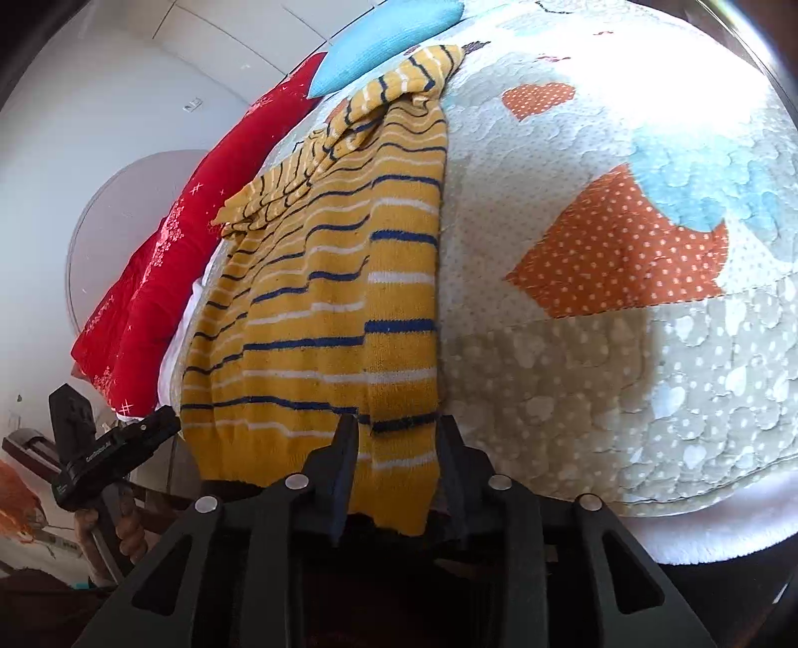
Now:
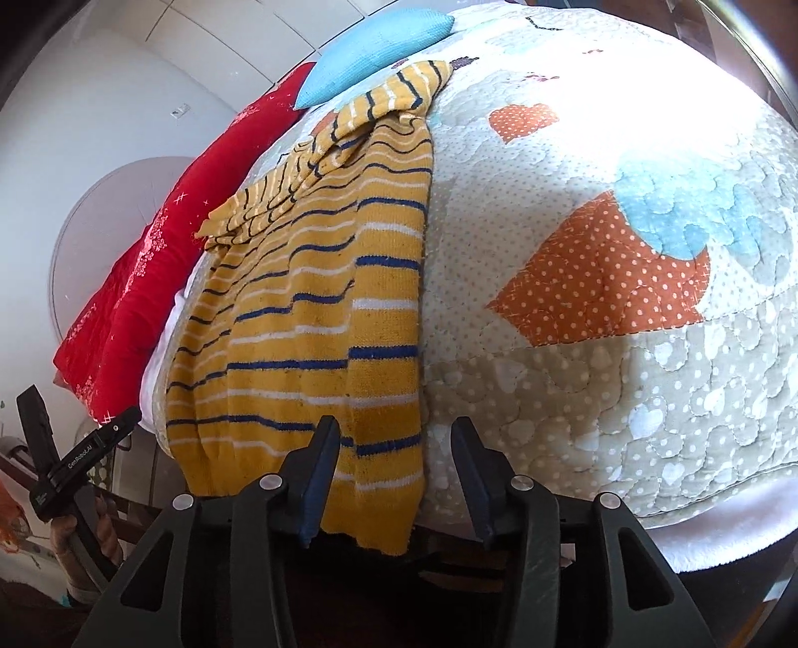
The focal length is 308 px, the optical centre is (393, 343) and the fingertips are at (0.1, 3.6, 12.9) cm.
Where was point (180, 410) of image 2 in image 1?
[196, 394]
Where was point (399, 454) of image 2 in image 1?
[415, 432]
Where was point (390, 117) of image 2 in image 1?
[403, 100]
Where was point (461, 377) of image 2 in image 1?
[479, 351]
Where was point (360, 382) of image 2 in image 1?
[377, 356]
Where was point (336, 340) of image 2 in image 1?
[352, 317]
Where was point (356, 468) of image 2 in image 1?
[373, 446]
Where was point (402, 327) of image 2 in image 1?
[418, 301]
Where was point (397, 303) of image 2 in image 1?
[413, 276]
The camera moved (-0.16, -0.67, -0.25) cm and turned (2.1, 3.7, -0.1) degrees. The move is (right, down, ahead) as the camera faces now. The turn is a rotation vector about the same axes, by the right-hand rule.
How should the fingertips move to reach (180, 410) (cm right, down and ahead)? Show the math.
In image 1: (196, 394)
Lens distortion: too large to triangulate
Estimated depth ≈ 26.4 cm
Right of the camera ≈ -22.7 cm
Down from the camera ≈ 7.1 cm
Offset = (right, down, depth) - fingertips = (-22.7, 7.1, 26.4) - (0.1, 3.6, 12.9) = (-22.8, 3.5, 13.5) cm
Between the fingers? no
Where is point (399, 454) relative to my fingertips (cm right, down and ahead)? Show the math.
In image 1: (415, 432)
Lens distortion: too large to triangulate
Estimated depth ≈ 13.8 cm
Right of the camera ≈ 0.3 cm
Down from the camera ≈ 5.2 cm
Offset = (right, down, depth) - fingertips = (0.3, 5.2, 13.8) - (0.1, 3.6, 12.9) = (0.2, 1.6, 0.9) cm
Between the fingers? maybe
